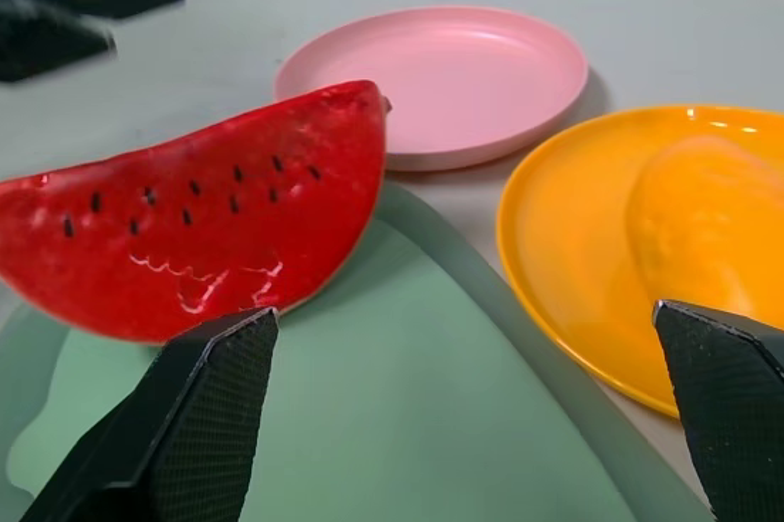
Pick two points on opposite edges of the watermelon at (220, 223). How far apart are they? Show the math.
Actual size: about 14.2 cm
Opposite edges: (7, 285), (381, 177)
Apparent size = sqrt((381 - 7)^2 + (285 - 177)^2) = 389 px
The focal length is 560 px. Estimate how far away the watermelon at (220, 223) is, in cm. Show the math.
Distance = focal length * actual size / apparent size = 560 * 14.2 / 389 = 20.4 cm
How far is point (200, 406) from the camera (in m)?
0.07
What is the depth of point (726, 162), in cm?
20.7
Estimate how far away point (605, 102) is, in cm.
33.9
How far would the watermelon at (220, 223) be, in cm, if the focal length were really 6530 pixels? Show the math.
Distance = focal length * actual size / apparent size = 6530 * 14.2 / 389 = 238.4 cm
